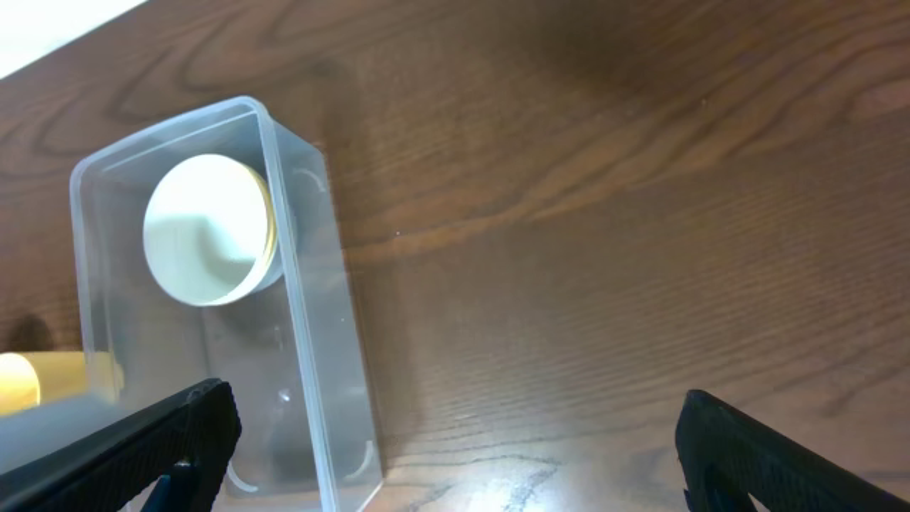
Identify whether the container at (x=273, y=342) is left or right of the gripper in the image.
left
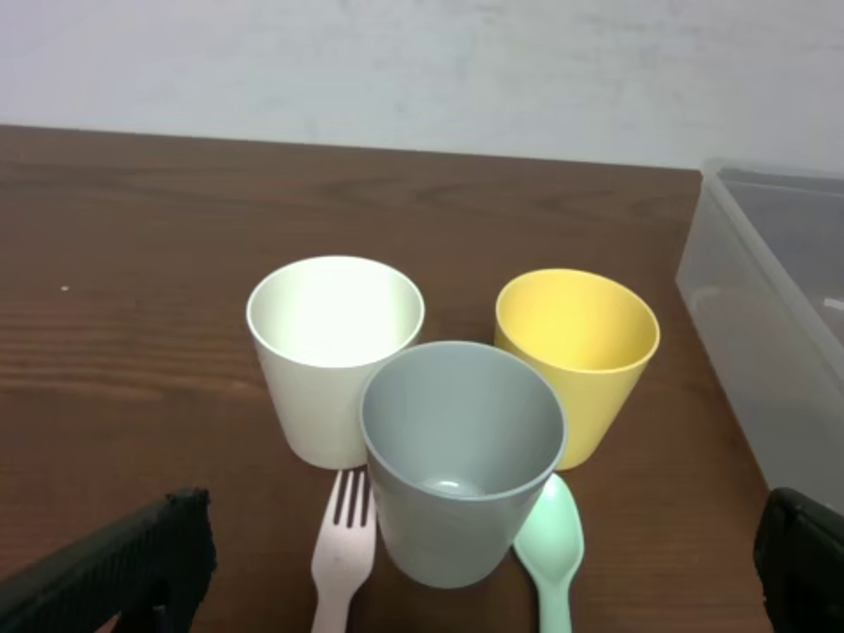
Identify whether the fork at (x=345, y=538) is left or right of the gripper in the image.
left
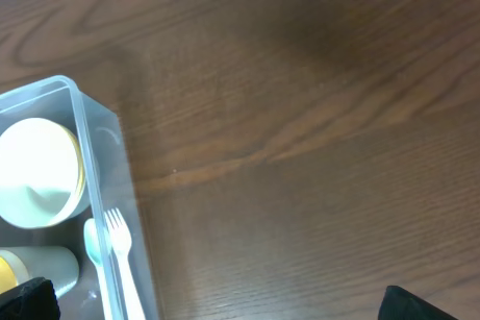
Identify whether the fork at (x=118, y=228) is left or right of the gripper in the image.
left
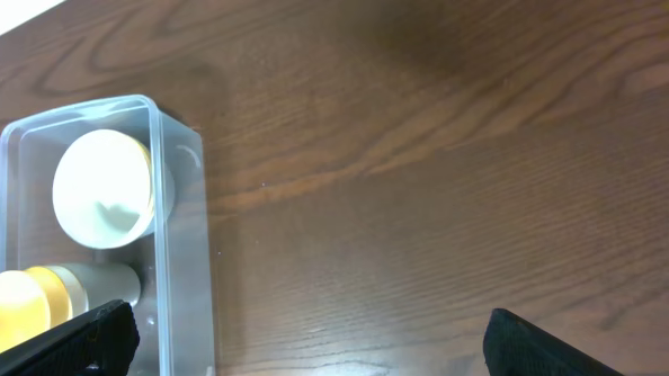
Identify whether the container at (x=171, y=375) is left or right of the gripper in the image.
left
